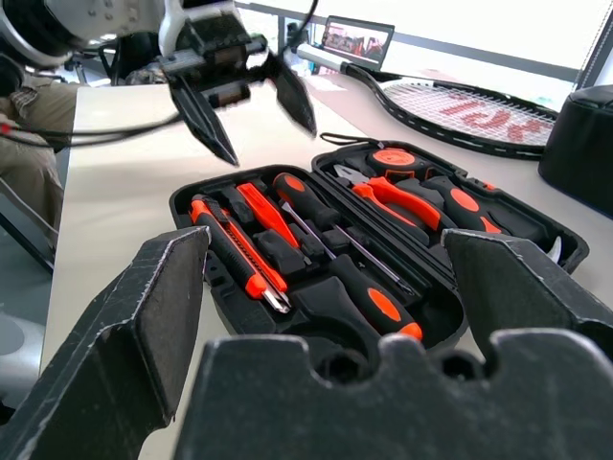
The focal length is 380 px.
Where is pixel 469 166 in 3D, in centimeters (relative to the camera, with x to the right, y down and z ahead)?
(21.5, -7.8, 48.9)

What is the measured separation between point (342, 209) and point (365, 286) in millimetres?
100

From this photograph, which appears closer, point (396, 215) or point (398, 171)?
point (396, 215)

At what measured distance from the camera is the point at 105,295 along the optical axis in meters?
0.064

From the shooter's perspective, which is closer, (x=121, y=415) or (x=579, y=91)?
(x=121, y=415)

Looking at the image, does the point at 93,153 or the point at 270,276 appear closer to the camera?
the point at 270,276

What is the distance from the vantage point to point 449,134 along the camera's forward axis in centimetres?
53.3

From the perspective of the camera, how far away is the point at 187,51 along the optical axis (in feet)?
0.847

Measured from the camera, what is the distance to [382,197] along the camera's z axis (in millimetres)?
373

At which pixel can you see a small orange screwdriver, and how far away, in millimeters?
(263, 210), 334 millimeters

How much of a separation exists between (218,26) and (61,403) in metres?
0.255

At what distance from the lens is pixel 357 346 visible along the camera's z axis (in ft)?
0.744

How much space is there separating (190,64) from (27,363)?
1.150 feet

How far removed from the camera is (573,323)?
5.8cm

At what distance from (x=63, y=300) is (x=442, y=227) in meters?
0.300

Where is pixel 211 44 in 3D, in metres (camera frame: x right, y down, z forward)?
(-0.060, -0.118, 0.246)

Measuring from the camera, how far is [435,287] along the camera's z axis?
26.6 cm

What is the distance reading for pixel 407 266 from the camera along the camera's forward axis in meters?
0.283
